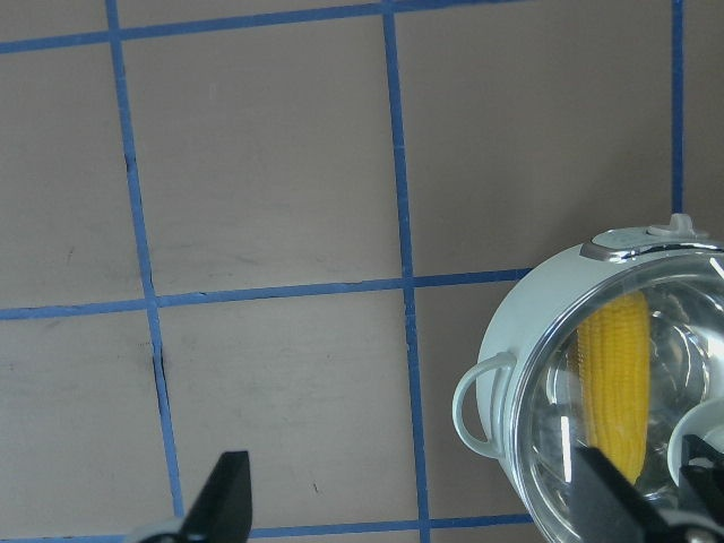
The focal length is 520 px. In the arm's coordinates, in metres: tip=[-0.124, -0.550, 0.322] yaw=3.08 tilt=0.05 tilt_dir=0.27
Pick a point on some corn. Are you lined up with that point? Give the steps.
Corn: pixel (614, 334)
Going straight down, the gripper lands at: (395, 293)
Offset right in the image ≈ 0.159 m
Offset up in the image ≈ -0.015 m
Image right, in the arm's axes = (cos(yaw), sin(yaw)) = (cos(3.08), sin(3.08)) = (-0.998, 0.062)
Image up, in the arm's axes = (-sin(yaw), cos(yaw)) = (-0.062, -0.998)
Move = offset right × image right + offset up × image up = 0.159 × (-0.998, 0.062) + (-0.015) × (-0.062, -0.998) = (-0.158, 0.025) m
Goal = tip + move = (-0.124, -0.550) + (-0.158, 0.025) = (-0.282, -0.525) m
Distance to move = √((-0.158)² + 0.025²) = 0.160 m
Lined up (within 0.02 m)? 0.160 ≥ 0.02, so no
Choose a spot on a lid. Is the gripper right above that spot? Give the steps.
Lid: pixel (631, 356)
Going straight down, the gripper lands at: (395, 293)
Offset right in the image ≈ 0.172 m
Offset up in the image ≈ -0.032 m
Image right, in the arm's axes = (cos(yaw), sin(yaw)) = (cos(3.08), sin(3.08)) = (-0.998, 0.062)
Image up, in the arm's axes = (-sin(yaw), cos(yaw)) = (-0.062, -0.998)
Move = offset right × image right + offset up × image up = 0.172 × (-0.998, 0.062) + (-0.032) × (-0.062, -0.998) = (-0.170, 0.043) m
Goal = tip + move = (-0.124, -0.550) + (-0.170, 0.043) = (-0.294, -0.507) m
Distance to move = √((-0.170)² + 0.043²) = 0.175 m
Lined up (within 0.02 m)? 0.175 ≥ 0.02, so no
